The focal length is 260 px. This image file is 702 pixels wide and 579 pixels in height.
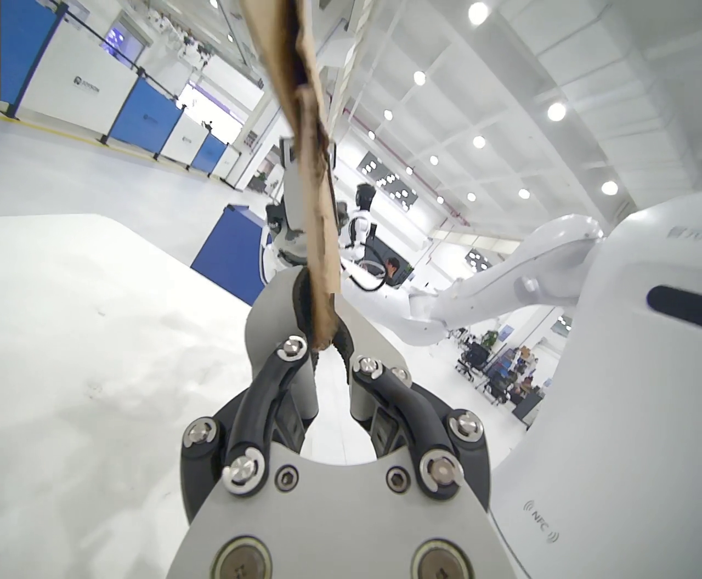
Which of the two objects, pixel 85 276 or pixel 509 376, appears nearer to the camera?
pixel 85 276

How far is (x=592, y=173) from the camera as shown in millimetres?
4700

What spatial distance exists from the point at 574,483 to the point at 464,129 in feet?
24.347

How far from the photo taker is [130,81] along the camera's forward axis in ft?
10.309

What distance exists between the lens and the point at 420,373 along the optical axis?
4.088 metres

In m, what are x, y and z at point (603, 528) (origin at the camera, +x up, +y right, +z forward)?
(-0.182, 0.206, 0.176)

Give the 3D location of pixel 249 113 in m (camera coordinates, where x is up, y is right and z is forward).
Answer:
(4.576, -2.305, 6.346)

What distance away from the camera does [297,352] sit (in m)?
0.093

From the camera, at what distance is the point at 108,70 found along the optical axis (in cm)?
278.5

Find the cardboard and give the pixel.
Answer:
[306, 137]

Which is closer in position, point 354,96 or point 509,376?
point 509,376

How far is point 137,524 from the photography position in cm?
19.9

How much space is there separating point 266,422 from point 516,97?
649.5 cm

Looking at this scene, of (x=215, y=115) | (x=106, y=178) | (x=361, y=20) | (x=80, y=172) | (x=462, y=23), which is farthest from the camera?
(x=215, y=115)

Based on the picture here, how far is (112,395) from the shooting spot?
27.6 centimetres

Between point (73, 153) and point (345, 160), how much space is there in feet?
20.659

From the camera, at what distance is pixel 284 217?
0.264m

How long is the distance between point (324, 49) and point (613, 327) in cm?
794.9
